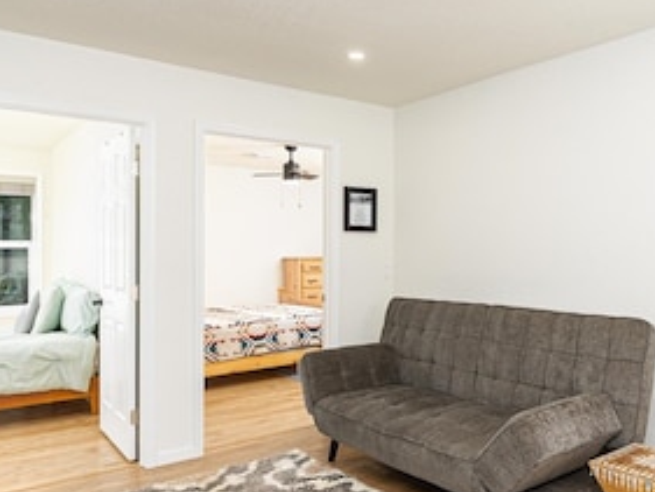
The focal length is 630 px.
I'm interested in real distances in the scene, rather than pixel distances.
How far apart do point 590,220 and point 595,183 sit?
21 cm

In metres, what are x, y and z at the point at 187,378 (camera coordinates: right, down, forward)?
(-0.83, 0.85, 4.23)

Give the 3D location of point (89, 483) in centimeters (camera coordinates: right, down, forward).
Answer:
(-126, 134, 383)

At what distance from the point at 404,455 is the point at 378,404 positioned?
0.49 meters

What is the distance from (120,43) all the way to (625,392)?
10.9 ft

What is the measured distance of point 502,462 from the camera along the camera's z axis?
2.50m

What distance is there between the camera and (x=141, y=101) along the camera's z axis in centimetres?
414

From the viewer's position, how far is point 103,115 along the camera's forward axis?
4.03 m

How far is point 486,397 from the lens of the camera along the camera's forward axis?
11.4ft

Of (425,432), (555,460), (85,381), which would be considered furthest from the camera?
(85,381)

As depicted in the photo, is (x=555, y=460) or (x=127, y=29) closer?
(x=555, y=460)

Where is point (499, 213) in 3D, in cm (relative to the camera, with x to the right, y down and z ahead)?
(116, -21, 401)

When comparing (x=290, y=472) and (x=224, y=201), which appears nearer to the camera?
(x=290, y=472)

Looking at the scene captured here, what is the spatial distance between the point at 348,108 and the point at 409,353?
1.97 m

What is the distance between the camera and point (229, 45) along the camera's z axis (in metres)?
3.75

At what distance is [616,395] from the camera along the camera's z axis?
9.23ft

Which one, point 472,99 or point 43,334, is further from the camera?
point 43,334

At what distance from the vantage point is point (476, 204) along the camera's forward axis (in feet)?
13.8

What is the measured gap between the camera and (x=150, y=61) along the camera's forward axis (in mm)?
4149

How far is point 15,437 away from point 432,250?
3210 millimetres

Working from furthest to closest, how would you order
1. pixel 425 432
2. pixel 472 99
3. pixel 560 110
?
1. pixel 472 99
2. pixel 560 110
3. pixel 425 432

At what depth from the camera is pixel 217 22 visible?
338 cm

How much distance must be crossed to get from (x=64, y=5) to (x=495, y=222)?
2.62m
